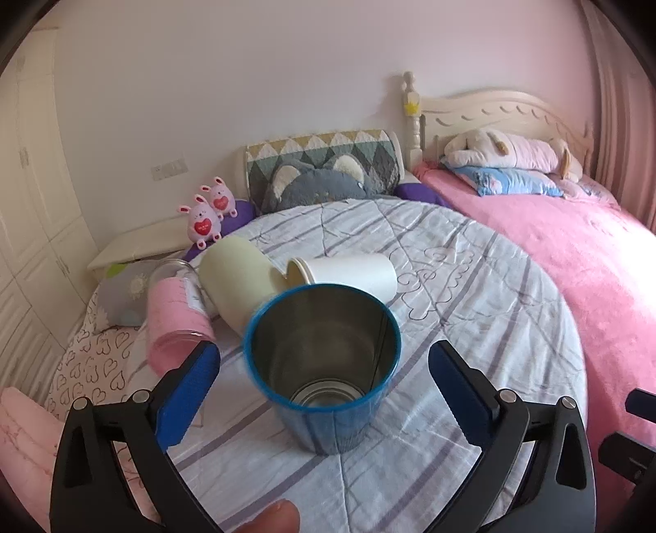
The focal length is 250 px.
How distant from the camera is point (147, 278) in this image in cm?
88.4

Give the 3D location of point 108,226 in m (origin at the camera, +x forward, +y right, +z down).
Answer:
(1.316, -1.548, -0.318)

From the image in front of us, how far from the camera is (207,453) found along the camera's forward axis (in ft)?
0.47

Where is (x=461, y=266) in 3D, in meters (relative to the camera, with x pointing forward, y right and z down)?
(0.293, 0.179, -0.005)

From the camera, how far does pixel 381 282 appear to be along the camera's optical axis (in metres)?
0.23

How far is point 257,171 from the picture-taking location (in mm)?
1024

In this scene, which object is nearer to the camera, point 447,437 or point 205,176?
point 447,437

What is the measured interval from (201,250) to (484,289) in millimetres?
729

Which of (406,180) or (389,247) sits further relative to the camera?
(406,180)

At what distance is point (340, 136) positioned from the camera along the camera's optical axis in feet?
3.41

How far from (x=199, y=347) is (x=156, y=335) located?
10.7 cm

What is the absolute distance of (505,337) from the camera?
0.19 meters

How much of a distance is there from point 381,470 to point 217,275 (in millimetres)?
216

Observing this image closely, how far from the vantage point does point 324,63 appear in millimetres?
905

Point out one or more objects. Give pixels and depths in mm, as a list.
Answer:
- striped quilt (471, 294): 249 mm

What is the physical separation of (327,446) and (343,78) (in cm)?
131.9

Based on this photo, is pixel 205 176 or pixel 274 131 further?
pixel 205 176

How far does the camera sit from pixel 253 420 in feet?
0.55
